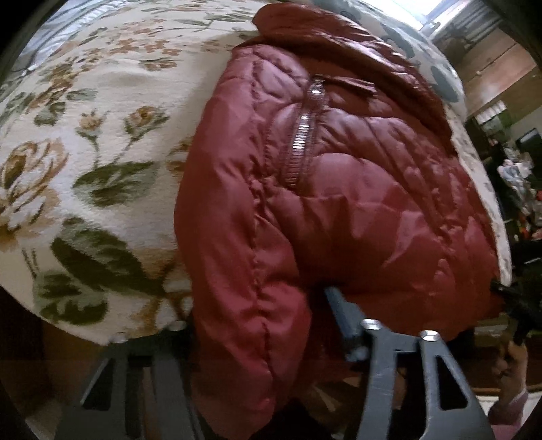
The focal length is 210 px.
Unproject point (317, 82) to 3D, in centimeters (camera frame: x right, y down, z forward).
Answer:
(4.2, -14.2, 16.3)

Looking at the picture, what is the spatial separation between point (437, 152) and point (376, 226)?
0.788ft

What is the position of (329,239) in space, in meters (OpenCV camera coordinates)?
(0.028, 0.004, 0.103)

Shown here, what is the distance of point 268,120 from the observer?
0.367ft

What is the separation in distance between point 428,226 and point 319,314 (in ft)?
0.390

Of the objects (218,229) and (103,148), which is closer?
(218,229)

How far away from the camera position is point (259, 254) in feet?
0.288

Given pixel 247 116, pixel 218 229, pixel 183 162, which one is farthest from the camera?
pixel 183 162

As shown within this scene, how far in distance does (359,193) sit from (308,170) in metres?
0.033

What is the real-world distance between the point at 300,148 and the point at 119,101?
0.171 meters

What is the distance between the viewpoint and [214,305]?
0.072 metres

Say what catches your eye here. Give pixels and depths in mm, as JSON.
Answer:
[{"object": "quilted maroon puffer jacket", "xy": [339, 190], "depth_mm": 110}, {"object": "floral-patterned blanket", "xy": [102, 142], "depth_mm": 108}]

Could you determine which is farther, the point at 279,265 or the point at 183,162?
the point at 183,162

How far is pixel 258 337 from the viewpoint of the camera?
0.241 ft

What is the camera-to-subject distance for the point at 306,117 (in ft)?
0.427

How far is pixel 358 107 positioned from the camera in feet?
0.535

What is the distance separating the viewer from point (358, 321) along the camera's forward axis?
0.254 ft

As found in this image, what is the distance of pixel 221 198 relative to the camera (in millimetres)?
80
